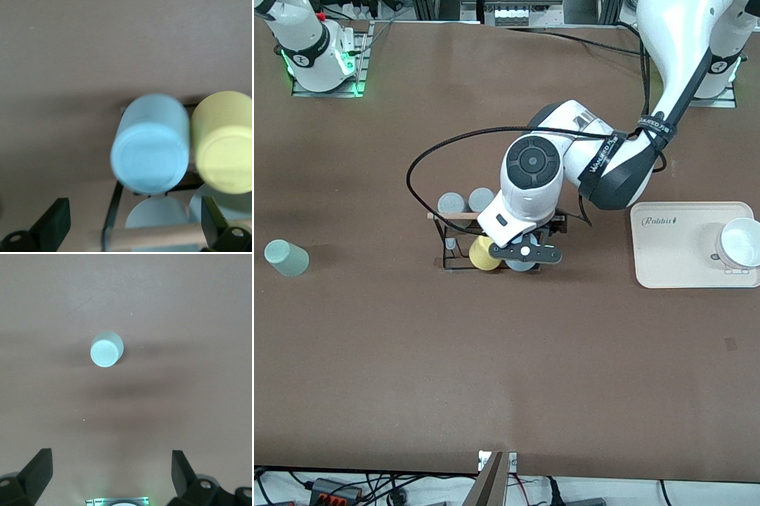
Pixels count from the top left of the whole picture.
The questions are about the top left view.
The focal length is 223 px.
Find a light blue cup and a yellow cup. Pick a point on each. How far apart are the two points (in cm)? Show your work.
Light blue cup: at (149, 146), depth ≈ 15.8 cm
Yellow cup: at (232, 143), depth ≈ 15.9 cm
Gap across the image ≈ 6.0 cm
Depth gap = 15.9 - 15.8 = 0.1 cm
Distance = sqrt(gap across the image^2 + depth gap^2) = sqrt(6.0^2 + 0.1^2) = 6.0 cm
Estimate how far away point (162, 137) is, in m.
0.16
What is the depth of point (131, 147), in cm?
15.9
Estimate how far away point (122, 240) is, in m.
0.16
